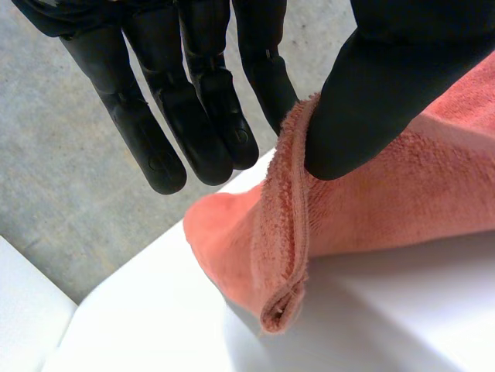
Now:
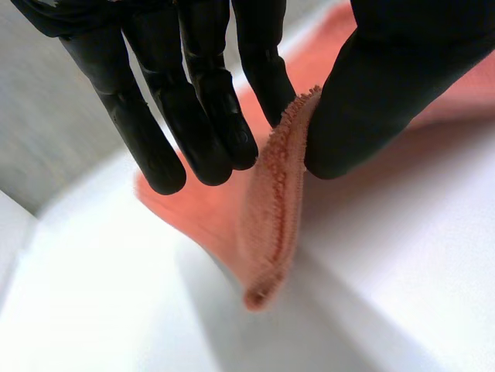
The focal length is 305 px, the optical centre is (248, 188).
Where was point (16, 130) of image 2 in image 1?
[67, 214]
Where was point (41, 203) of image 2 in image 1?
[86, 293]
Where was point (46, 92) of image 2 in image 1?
[97, 174]
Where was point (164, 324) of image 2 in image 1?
out of view
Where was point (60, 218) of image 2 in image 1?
[100, 310]
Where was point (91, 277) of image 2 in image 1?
out of view
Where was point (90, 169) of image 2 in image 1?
[138, 250]
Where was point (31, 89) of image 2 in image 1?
[83, 172]
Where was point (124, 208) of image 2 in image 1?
[166, 301]
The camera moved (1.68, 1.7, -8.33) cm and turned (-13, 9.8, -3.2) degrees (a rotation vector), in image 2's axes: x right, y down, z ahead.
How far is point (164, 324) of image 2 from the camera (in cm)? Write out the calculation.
Same point in image 1: out of view, so can't triangulate
Depth by eye ≈ 24.5 cm
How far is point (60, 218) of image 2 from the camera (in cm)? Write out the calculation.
Same point in image 1: (100, 310)
Lens distortion: small
Without the rotation = (100, 310) rotated by (13, -9.8, 3.2) degrees = (36, 233)
Parallax in x = 36 − 60 = -24 px
Pixels from centre = 36 − 248 = -212 px
Depth = (focal length × move right − pixels from centre × move ahead) ÷ parallax = (305 × 1.68 − (-212) × (-8.33)) ÷ (-24) = (512.4 − 1765.96) ÷ (-24) = -1253.56 ÷ (-24) = 52.2 cm
